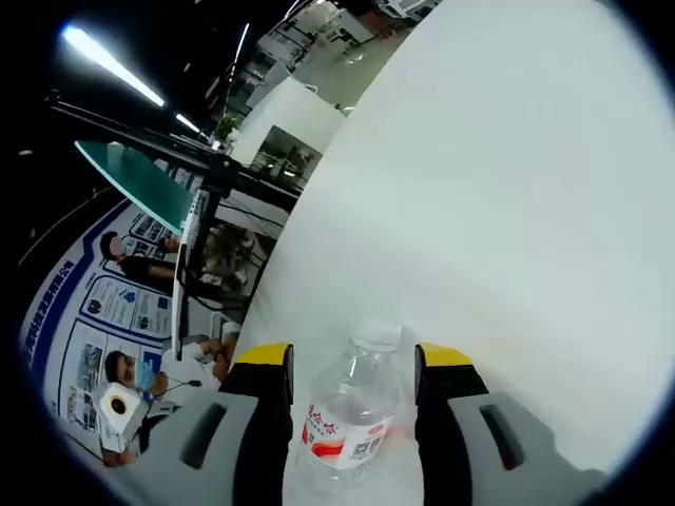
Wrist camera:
<question>What's the camera depth reading for the bottle at column 353, row 416?
A. 10.5 cm
B. 72.6 cm
C. 38.1 cm
D. 20.0 cm</question>
<answer>A.</answer>
<question>Report the depth value at pixel column 223, row 344.
A. 52.1 cm
B. 82.4 cm</question>
<answer>B.</answer>
<question>How much is the distance from the bottle at column 353, row 416 to pixel column 238, row 163?
A. 85.9 cm
B. 44.1 cm</question>
<answer>B.</answer>
<question>What distance is pixel column 492, row 139 from the camera at?
A. 59.4 cm
B. 28.9 cm
C. 14.0 cm
D. 6.8 cm</question>
<answer>C.</answer>
